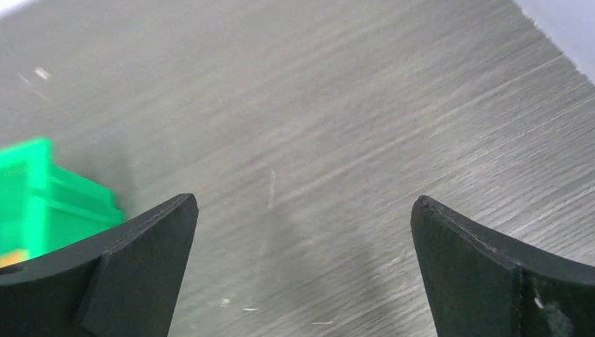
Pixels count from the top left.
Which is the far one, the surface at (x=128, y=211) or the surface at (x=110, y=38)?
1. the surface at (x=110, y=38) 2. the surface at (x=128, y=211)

1.

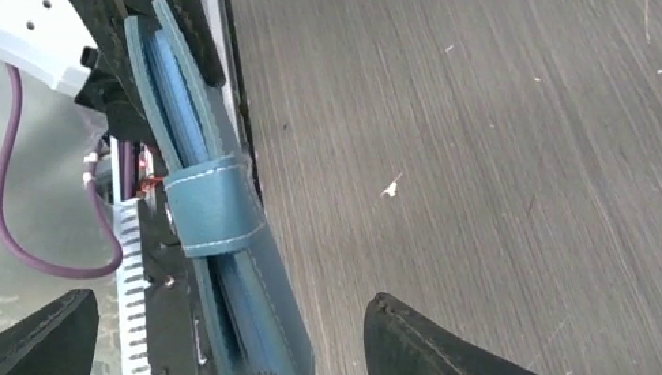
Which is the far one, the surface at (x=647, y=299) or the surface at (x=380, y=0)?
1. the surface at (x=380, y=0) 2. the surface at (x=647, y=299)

1.

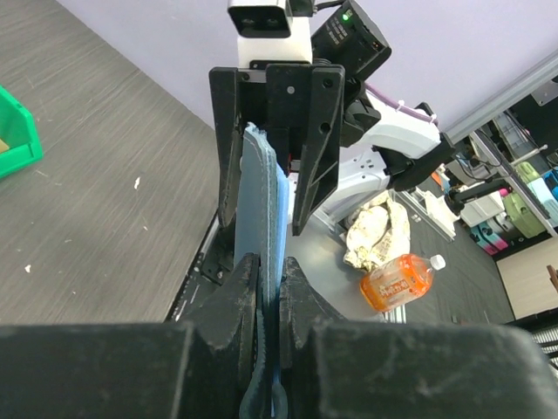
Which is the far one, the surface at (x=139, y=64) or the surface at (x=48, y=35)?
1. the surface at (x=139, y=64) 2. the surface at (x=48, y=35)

1.

